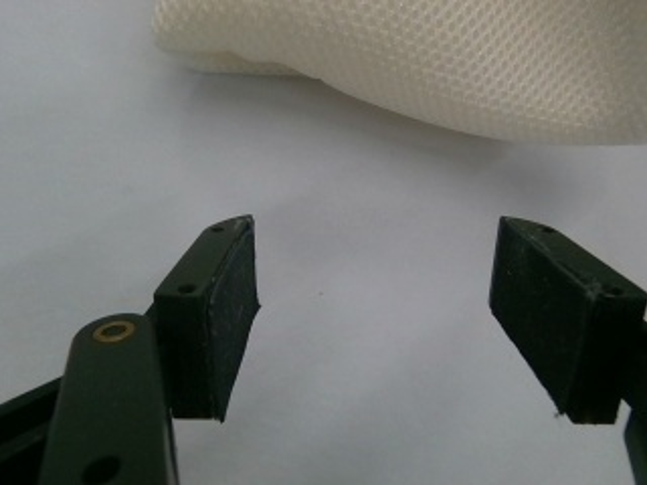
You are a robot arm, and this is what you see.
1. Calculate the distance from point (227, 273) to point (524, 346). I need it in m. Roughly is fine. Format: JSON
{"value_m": 0.06}
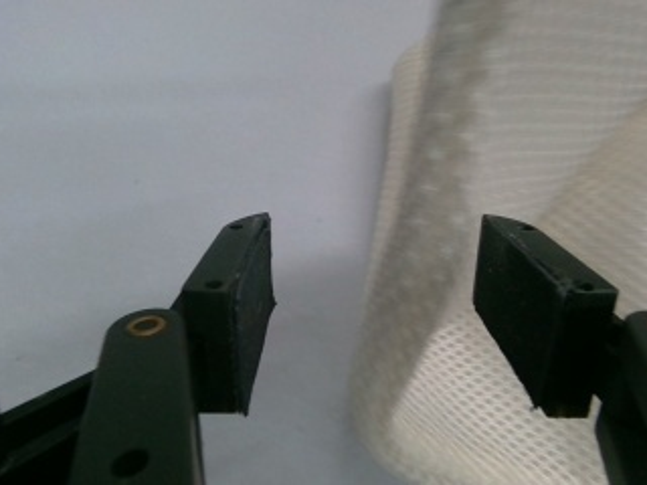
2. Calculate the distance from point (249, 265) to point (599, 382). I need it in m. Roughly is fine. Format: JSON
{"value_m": 0.06}
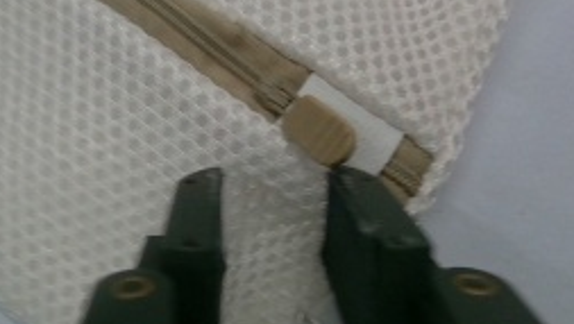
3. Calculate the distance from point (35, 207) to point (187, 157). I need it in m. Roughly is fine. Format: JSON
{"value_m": 0.04}
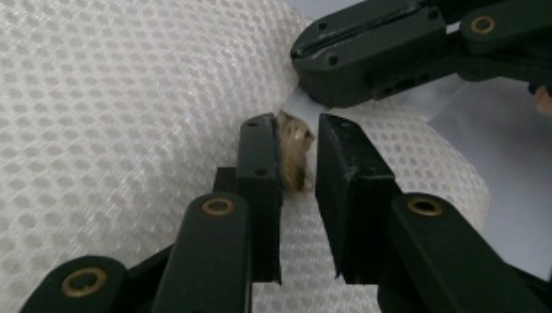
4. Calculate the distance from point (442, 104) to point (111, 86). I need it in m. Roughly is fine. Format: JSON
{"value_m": 0.13}
